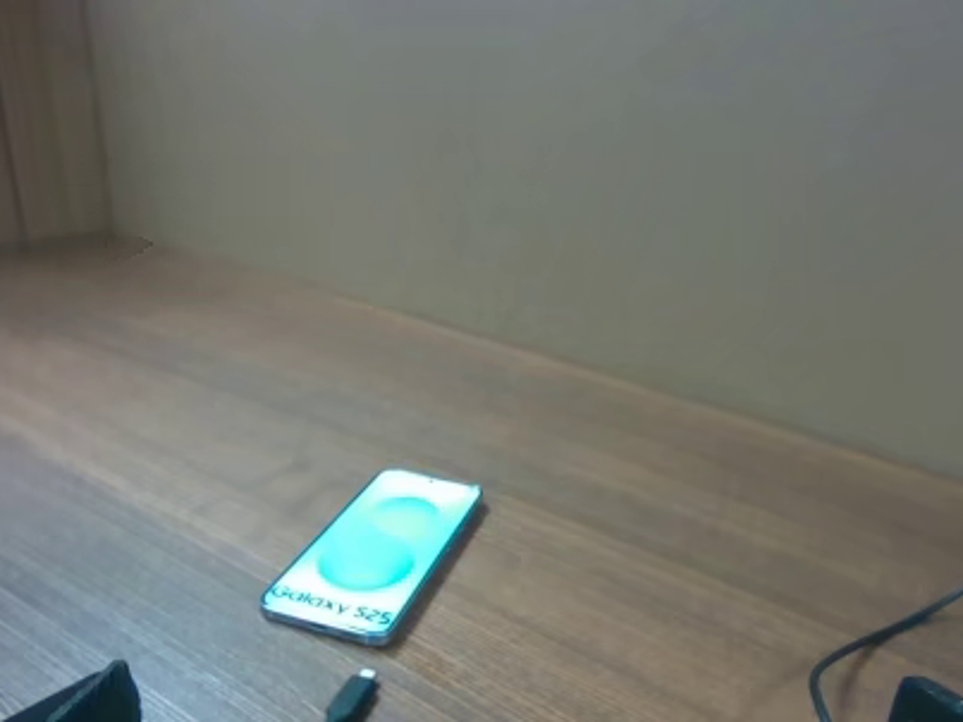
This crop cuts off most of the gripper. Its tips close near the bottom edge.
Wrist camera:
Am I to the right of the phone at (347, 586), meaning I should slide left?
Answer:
yes
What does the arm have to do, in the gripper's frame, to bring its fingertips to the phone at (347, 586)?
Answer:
8.4 centimetres to the left, then 15.9 centimetres down, then 24.3 centimetres forward
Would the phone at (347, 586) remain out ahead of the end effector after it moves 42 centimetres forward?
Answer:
no
